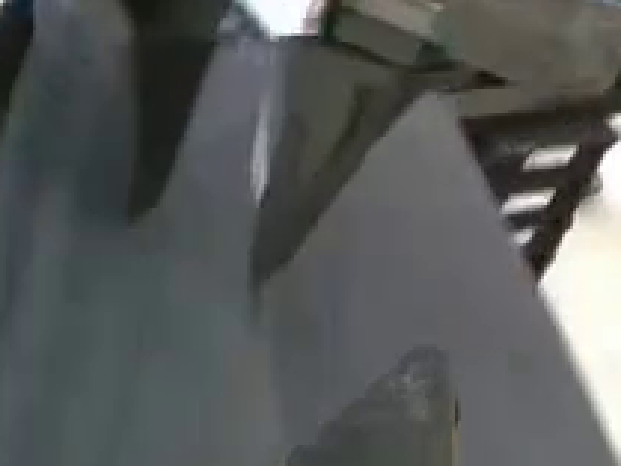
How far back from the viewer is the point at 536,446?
0.338 metres

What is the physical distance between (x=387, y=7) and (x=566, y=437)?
195 mm

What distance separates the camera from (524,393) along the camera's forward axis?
350 mm

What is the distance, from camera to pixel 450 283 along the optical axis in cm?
37.8

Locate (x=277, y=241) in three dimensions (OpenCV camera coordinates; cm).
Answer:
(-0.8, 0.2, 26.8)

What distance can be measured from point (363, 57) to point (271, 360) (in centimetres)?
15.2

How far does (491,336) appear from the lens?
14.33 inches

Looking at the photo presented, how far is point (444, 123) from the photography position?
437 millimetres

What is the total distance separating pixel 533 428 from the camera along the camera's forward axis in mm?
342

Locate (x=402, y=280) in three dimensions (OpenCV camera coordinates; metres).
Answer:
(0.037, 0.019, 0.378)

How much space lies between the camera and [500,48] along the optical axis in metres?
0.206

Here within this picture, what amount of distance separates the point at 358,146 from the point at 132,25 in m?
0.066

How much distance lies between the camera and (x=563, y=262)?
5.769 ft

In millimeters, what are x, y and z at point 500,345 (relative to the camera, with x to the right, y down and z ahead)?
(73, 43, 362)

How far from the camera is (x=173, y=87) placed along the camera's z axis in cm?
27.0

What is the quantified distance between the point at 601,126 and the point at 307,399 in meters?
0.427
